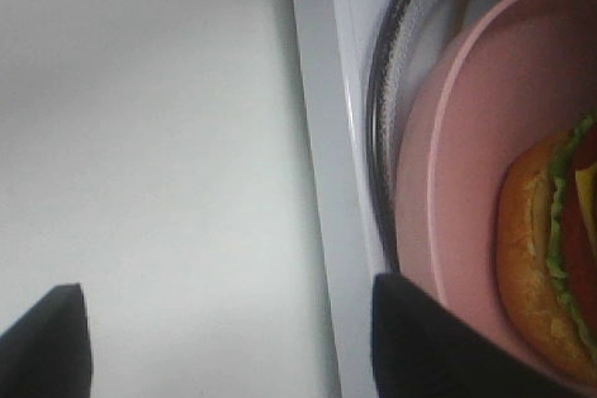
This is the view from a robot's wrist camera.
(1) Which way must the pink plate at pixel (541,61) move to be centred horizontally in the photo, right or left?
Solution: Left.
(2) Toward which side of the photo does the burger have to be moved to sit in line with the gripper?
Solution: Left.
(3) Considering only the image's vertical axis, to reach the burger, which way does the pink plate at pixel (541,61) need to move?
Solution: Down.
